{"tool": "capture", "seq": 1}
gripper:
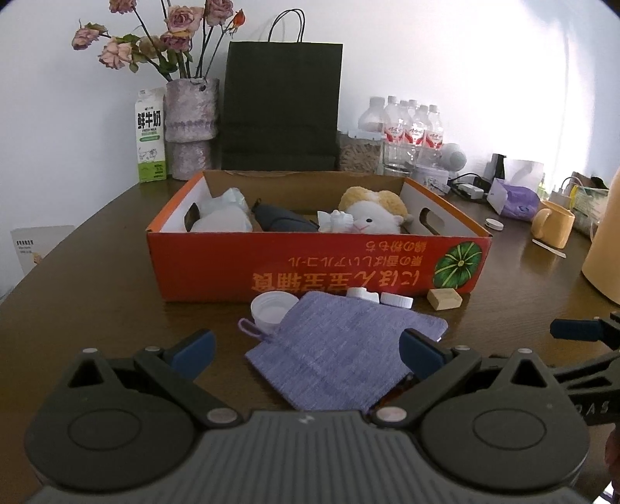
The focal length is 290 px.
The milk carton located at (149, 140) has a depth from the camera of 58 cm.
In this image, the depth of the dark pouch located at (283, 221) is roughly 31 cm.
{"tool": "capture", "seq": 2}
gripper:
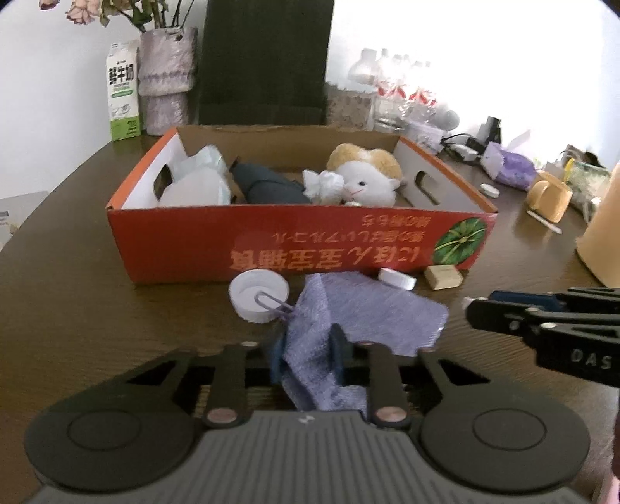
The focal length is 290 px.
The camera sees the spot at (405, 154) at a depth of 39 cm.
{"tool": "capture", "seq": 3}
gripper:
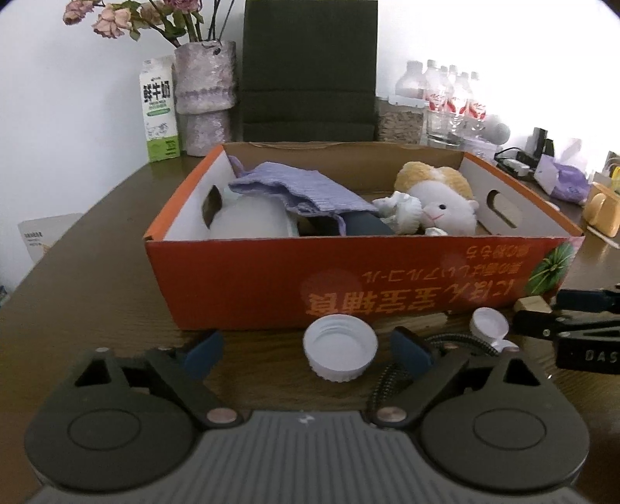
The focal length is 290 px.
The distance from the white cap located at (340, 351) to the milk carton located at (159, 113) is 59 cm.
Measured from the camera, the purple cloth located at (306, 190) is 20 cm away.
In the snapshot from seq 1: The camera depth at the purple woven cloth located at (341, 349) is 18 cm.
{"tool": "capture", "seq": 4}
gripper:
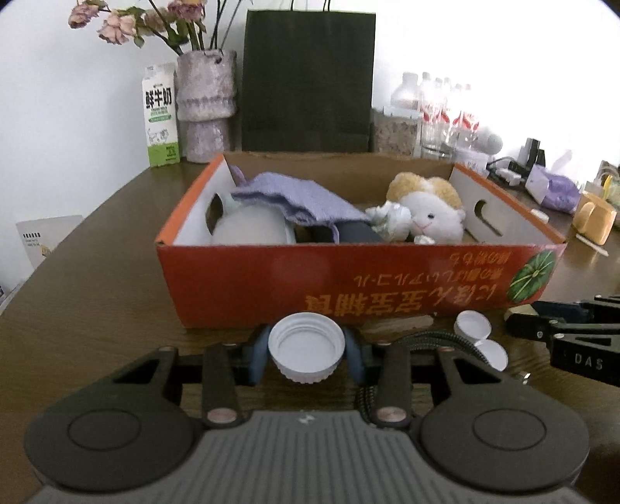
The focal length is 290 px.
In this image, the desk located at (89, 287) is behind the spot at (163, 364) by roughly 15 cm.
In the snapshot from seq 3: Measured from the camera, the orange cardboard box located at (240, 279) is 15 cm away.
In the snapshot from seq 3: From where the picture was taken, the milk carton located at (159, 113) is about 49 cm away.
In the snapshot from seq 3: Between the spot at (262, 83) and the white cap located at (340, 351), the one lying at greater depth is the spot at (262, 83).
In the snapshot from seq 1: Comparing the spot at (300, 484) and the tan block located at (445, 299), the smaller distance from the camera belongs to the spot at (300, 484).
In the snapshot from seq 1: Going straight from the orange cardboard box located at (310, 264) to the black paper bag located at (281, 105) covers 47 cm.
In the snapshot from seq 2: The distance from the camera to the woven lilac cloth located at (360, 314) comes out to 19 cm.
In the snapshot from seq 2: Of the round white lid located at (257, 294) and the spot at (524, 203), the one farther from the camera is the spot at (524, 203).
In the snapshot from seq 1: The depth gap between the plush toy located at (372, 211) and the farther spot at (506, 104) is 32 cm.
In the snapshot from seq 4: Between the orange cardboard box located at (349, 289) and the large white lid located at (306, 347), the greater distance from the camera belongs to the orange cardboard box.
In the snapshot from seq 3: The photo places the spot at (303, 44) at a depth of 43 cm.
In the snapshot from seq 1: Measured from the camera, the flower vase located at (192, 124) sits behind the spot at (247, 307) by 30 cm.
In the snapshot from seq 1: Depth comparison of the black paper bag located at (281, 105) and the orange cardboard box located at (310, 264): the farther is the black paper bag.
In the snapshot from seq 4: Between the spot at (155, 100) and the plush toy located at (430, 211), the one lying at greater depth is the spot at (155, 100).
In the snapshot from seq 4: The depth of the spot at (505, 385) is 6 cm.
